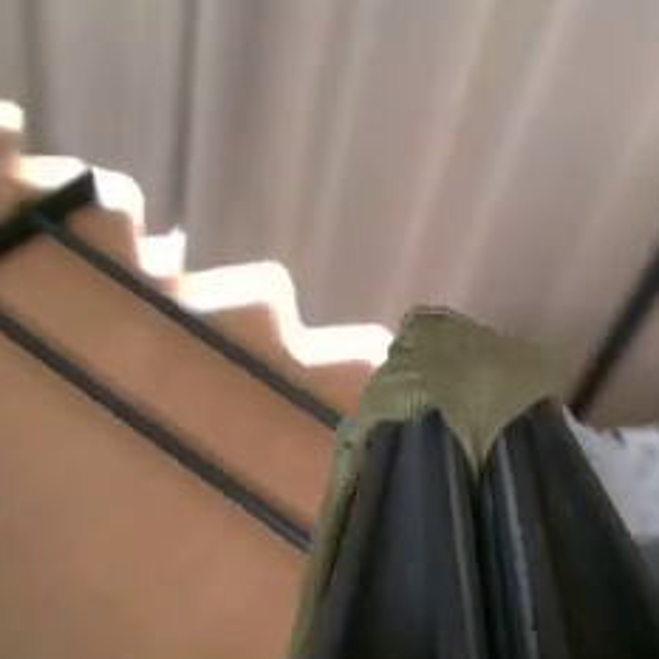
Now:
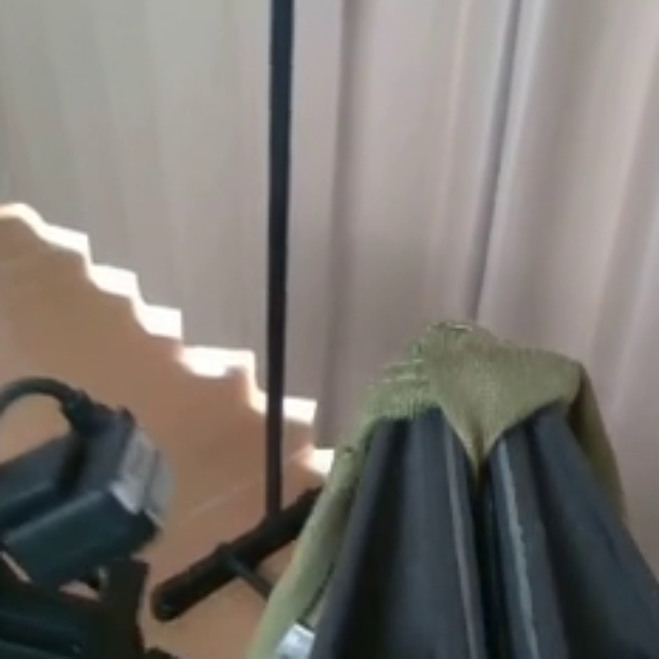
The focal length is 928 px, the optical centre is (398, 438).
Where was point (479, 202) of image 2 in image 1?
out of view
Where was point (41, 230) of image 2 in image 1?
out of view
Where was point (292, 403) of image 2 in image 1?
out of view
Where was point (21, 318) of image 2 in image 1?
out of view
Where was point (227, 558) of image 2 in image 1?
out of view
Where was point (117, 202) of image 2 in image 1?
out of view
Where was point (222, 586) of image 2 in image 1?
out of view
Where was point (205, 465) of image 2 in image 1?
out of view
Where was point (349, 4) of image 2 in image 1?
out of view
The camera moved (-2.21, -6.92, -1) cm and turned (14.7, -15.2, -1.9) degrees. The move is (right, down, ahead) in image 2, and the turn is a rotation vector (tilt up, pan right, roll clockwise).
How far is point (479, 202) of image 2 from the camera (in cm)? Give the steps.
In image 1: out of view, so can't triangulate
Estimated depth ≈ 98.9 cm
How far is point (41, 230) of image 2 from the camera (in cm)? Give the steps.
In image 1: out of view, so can't triangulate
Estimated depth ≈ 191.7 cm
